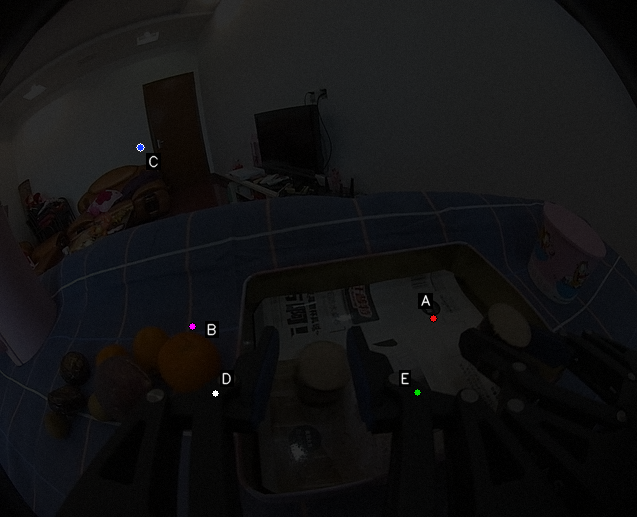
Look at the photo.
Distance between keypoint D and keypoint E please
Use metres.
0.066 metres
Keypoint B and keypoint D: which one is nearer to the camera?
keypoint D
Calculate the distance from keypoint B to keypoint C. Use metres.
4.174 metres
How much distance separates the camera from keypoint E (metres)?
0.069 metres
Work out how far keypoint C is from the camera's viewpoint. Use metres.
2.773 metres
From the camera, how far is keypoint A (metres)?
0.186 metres
